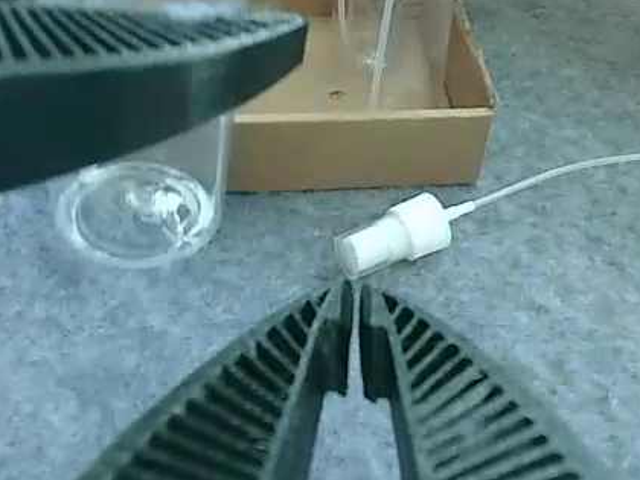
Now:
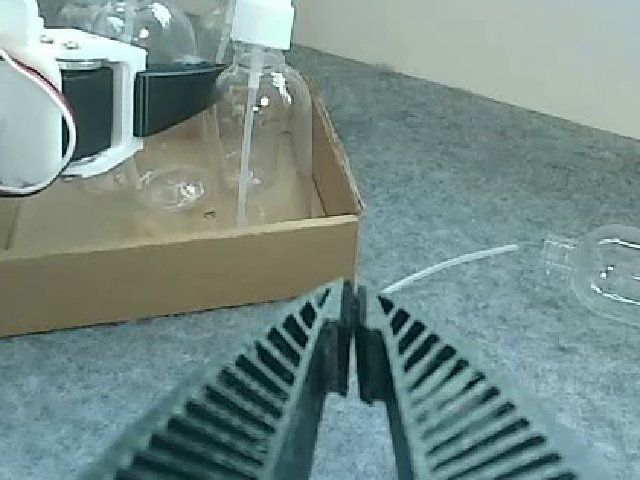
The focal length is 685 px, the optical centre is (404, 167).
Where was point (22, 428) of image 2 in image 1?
[167, 282]
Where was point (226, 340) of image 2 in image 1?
[351, 220]
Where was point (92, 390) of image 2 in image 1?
[228, 254]
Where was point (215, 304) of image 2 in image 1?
[342, 184]
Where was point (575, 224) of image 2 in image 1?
out of view
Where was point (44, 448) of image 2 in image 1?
[188, 302]
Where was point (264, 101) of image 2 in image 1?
out of view
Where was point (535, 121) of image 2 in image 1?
out of view
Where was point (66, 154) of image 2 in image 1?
moved
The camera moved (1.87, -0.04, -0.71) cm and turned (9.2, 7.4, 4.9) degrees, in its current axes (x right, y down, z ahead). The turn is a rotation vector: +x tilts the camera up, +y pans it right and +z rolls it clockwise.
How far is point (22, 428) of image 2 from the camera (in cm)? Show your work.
In image 1: (167, 282)
Lens distortion: small
Without the rotation = (167, 282) rotated by (-9.2, -7.4, -4.9) degrees = (66, 436)
Parallax in x = 66 - 22 = 44 px
Pixels from centre = 66 - 404 = -338 px
Depth = (focal length * move right - pixels from centre * move ahead) / parallax = (685 * 1.87 - (-338) * (-0.71)) / 44 = (1280.95 - 239.98) / 44 = 1040.97 / 44 = 23.7 cm
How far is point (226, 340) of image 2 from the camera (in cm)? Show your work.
In image 1: (351, 220)
Lens distortion: small
Without the rotation = (351, 220) rotated by (-9.2, -7.4, -4.9) degrees = (268, 344)
Parallax in x = 268 - 226 = 42 px
Pixels from centre = 268 - 404 = -136 px
Depth = (focal length * move right - pixels from centre * move ahead) / parallax = (685 * 1.87 - (-136) * (-0.71)) / 42 = (1280.95 - 96.56) / 42 = 1184.39 / 42 = 28.2 cm
